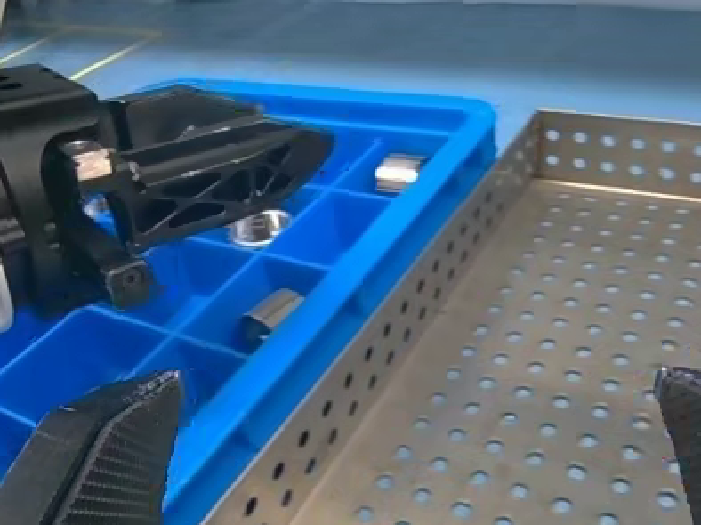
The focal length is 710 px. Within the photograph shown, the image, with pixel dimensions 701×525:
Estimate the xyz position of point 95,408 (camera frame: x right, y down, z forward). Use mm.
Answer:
(-30, 17, 80)

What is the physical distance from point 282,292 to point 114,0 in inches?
29.17

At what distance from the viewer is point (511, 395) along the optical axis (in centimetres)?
27.9

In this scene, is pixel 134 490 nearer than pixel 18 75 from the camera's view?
Yes

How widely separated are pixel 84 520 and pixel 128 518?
0.012 m

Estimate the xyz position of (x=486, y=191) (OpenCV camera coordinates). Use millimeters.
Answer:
(66, -34, 348)

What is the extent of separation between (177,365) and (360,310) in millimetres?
79

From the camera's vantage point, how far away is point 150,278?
7.09 inches

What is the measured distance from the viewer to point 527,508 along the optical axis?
0.236m

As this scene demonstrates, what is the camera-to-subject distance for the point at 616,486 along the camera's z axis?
24.0 cm

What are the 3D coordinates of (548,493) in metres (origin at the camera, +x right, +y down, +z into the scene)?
(0.069, 0.081, 0.240)

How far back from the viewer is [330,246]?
1.179 ft

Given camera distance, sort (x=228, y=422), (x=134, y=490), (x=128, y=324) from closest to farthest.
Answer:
(x=134, y=490)
(x=228, y=422)
(x=128, y=324)

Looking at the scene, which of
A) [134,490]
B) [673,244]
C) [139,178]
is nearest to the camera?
[134,490]

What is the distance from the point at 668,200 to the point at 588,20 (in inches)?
10.06

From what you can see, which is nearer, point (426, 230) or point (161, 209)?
point (161, 209)

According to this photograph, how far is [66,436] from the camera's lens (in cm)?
7.3

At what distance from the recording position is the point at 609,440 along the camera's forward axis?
25.6cm

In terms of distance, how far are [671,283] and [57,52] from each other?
69.1cm

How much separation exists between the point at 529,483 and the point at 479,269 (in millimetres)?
129

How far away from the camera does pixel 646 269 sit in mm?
331

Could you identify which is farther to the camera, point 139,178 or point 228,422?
point 228,422

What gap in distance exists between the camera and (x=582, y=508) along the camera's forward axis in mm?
234
